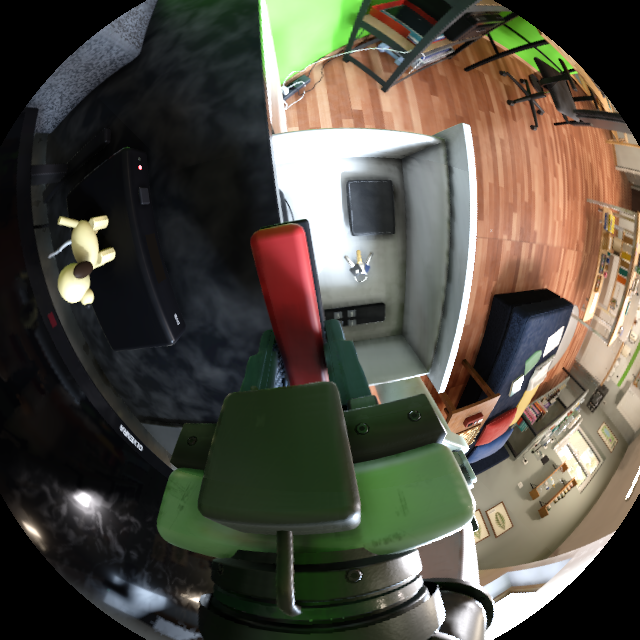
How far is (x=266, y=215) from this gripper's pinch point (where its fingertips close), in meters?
0.122

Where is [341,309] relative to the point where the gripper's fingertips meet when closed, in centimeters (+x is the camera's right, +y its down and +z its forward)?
(5.8, -3.8, 31.3)

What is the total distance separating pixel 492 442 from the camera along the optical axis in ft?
5.276

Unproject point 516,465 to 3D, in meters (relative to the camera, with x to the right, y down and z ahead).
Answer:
(2.780, 2.058, 1.696)

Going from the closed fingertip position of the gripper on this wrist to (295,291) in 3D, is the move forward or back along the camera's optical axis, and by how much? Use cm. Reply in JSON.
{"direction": "back", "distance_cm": 4.7}

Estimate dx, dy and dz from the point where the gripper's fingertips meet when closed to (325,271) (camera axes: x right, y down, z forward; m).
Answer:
(0.023, -0.114, 0.285)

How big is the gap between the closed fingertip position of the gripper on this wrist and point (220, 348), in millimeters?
145

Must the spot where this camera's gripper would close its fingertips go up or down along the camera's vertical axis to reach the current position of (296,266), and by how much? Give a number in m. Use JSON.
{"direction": "up", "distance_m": 0.041}

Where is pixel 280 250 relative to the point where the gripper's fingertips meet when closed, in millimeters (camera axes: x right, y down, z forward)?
(-7, -48, -57)

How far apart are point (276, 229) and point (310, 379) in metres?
0.093

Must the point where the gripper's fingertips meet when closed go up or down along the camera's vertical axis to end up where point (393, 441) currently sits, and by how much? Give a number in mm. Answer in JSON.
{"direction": "down", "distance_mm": 21}

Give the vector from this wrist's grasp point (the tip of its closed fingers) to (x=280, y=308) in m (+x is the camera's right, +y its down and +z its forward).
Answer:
(-0.009, -0.021, -0.043)

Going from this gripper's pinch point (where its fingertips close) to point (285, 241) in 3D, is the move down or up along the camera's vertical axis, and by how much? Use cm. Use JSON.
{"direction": "up", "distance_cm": 5.2}

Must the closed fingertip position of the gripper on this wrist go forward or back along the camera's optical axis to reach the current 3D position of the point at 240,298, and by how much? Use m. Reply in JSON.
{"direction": "forward", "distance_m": 0.065}

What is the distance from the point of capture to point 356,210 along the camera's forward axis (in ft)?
1.216

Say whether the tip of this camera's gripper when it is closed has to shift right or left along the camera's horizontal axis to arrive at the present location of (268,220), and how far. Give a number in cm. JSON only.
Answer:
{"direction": "left", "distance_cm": 3.6}

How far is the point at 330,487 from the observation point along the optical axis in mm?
30

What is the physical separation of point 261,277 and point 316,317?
0.037 meters

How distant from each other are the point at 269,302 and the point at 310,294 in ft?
0.072

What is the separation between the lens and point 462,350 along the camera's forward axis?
156.4 centimetres
